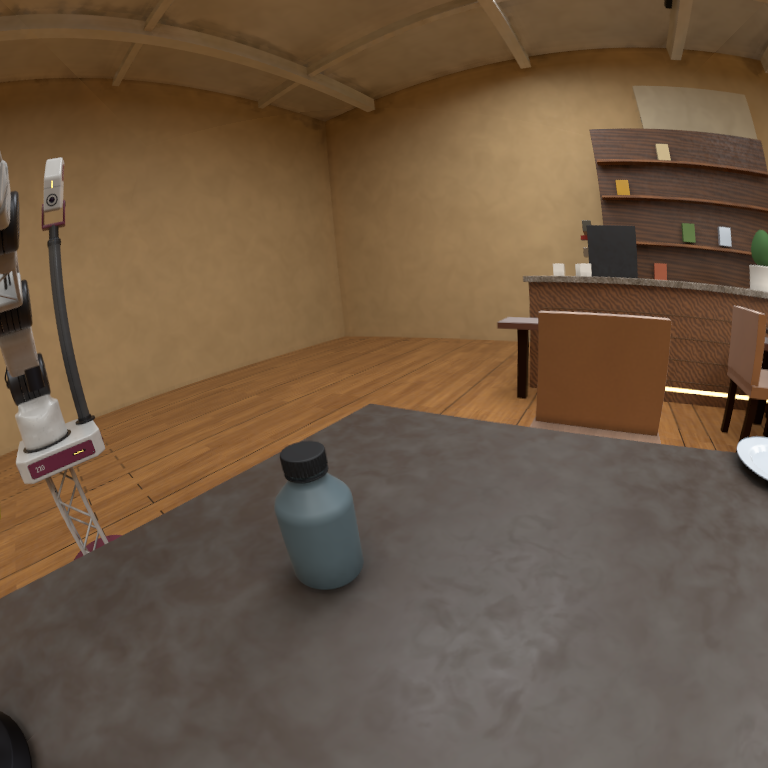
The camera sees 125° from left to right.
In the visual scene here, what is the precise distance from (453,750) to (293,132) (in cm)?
721.5

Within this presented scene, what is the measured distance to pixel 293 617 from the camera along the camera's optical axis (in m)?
0.266

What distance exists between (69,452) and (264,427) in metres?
1.900

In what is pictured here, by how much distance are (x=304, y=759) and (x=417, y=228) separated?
19.856 ft

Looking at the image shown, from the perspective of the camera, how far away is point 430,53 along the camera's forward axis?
11.582ft

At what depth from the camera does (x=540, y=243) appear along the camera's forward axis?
441.3cm

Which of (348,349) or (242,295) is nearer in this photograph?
(242,295)

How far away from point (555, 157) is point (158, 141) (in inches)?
218.77

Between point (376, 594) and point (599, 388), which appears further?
point (599, 388)

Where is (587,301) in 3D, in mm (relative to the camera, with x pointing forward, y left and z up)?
(2502, -1671, 678)

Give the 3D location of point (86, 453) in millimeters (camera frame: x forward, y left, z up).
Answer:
(851, 980, -229)

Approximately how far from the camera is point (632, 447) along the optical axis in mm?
474

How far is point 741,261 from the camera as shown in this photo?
2.378 metres

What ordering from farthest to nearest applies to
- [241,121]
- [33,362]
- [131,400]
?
[241,121]
[131,400]
[33,362]

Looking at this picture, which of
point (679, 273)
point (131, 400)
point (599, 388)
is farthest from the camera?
point (131, 400)

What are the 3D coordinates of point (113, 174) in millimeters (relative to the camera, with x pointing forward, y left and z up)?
(2960, 3437, 2662)

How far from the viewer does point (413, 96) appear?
4612mm

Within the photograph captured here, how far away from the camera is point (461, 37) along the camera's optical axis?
307.9 cm

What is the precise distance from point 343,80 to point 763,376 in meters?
6.484

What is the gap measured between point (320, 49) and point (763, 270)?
5.763 m

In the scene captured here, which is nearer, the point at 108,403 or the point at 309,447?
the point at 309,447

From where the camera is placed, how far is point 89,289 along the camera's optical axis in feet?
10.071

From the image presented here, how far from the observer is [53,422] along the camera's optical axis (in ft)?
2.621
